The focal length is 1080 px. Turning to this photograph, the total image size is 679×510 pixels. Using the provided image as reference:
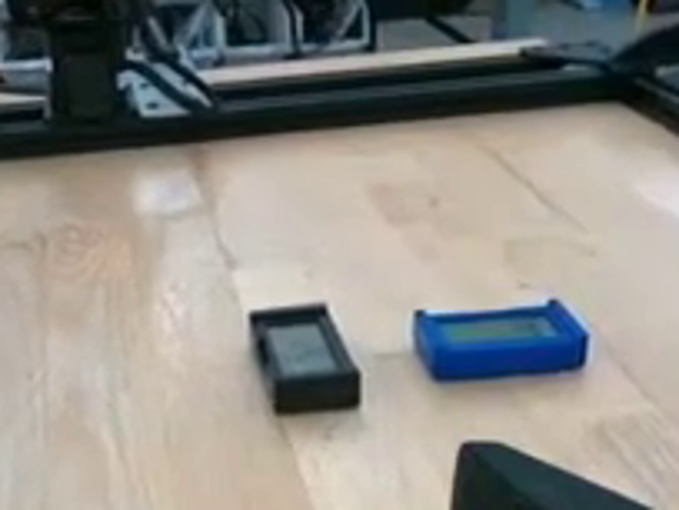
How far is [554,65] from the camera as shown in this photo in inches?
32.15

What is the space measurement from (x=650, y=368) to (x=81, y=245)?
0.938 feet

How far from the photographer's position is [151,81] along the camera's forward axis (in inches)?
29.68

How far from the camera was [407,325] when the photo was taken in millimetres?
495

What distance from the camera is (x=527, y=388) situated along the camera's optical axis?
1.477 ft

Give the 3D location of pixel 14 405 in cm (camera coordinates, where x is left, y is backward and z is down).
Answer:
(13.4, -42.7, 6.2)

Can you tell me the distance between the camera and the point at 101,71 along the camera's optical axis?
2.341 ft

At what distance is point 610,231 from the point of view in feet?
1.944

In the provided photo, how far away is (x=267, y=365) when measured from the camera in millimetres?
439

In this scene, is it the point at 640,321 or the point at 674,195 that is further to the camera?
the point at 674,195

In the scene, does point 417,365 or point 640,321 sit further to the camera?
point 640,321

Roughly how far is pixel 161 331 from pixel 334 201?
17.6 centimetres

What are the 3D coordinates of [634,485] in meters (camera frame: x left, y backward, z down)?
(-0.096, -0.392, 0.078)

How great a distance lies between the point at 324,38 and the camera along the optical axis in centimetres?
238.6

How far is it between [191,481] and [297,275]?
0.174 m

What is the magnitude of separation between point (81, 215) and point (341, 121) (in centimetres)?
21.4

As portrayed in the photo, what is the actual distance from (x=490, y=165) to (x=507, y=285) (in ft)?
0.532

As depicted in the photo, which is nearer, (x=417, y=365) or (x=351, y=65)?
(x=417, y=365)

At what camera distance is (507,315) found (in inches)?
18.80

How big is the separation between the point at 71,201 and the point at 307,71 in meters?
0.271

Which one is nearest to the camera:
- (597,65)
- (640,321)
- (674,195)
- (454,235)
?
(640,321)

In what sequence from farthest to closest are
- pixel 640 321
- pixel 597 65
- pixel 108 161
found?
pixel 597 65, pixel 108 161, pixel 640 321

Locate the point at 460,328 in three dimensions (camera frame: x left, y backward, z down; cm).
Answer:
(-4.7, -46.8, 3.1)
